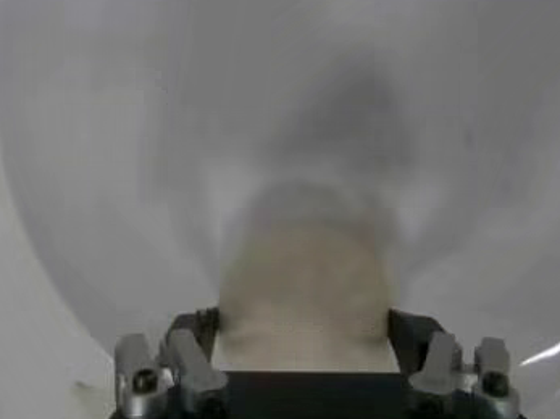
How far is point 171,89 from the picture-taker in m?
0.241

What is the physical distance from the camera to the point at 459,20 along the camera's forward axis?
0.242 m

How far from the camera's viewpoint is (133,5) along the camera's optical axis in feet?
0.759

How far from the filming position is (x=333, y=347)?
0.230 metres

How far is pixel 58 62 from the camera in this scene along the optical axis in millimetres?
227

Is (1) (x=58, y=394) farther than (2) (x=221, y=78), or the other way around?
(1) (x=58, y=394)

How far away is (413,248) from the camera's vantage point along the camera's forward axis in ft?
0.839

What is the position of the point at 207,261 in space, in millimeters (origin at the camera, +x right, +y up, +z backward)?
(-35, -25, -252)

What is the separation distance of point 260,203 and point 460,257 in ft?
0.329

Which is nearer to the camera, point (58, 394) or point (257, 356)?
point (257, 356)

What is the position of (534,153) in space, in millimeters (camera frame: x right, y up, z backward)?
(121, 27, -250)

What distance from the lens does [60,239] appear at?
23.5 cm

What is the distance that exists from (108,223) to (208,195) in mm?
47

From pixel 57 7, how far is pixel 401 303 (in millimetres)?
206

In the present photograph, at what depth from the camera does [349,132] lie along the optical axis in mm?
249

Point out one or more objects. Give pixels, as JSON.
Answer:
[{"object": "bun", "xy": [304, 294]}]

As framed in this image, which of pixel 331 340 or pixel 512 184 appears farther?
pixel 512 184

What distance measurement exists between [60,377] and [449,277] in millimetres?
198
